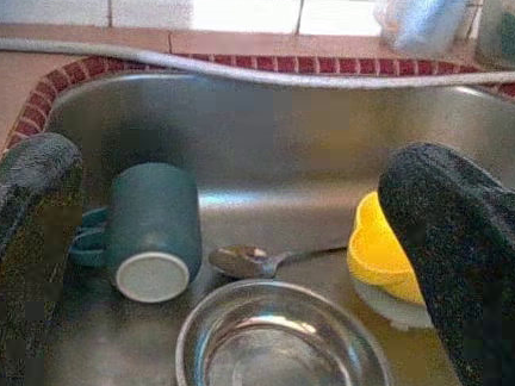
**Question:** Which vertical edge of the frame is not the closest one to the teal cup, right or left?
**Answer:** Right

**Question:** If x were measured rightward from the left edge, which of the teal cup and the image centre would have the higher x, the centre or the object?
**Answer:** The centre

